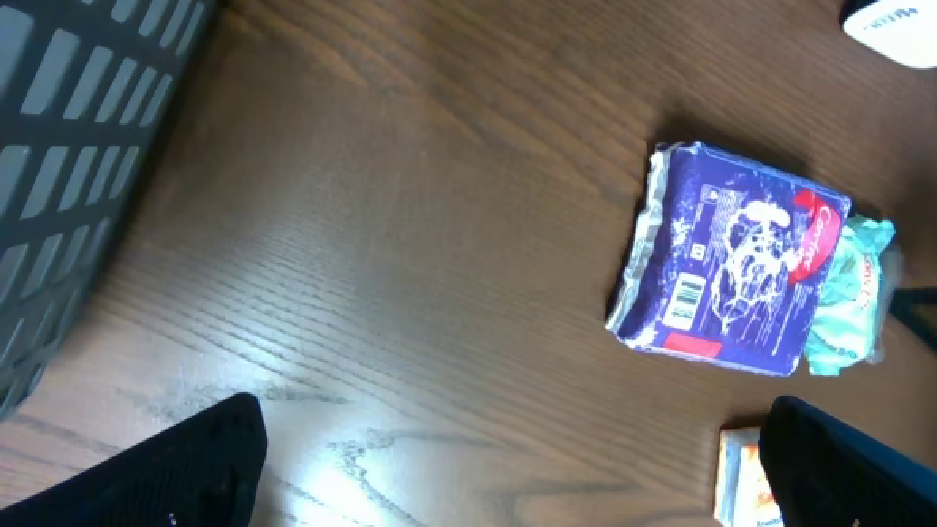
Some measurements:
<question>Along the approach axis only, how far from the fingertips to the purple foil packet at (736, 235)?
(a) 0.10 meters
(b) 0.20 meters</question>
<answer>(b) 0.20 meters</answer>
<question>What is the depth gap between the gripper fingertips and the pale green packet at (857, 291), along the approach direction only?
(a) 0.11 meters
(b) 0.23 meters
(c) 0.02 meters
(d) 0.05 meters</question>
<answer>(b) 0.23 meters</answer>
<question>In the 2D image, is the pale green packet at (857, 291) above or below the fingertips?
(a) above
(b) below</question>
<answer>(a) above</answer>
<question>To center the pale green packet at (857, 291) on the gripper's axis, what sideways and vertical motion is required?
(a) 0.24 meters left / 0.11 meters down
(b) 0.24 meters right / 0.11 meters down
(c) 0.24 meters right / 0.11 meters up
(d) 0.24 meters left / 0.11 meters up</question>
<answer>(b) 0.24 meters right / 0.11 meters down</answer>
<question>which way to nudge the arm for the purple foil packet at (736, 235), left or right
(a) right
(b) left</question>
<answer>(a) right</answer>
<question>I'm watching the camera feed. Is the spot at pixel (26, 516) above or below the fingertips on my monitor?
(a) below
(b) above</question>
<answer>(a) below</answer>
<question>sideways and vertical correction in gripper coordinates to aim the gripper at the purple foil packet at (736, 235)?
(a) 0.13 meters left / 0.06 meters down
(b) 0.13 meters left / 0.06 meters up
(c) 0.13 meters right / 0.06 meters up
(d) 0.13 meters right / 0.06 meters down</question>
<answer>(d) 0.13 meters right / 0.06 meters down</answer>
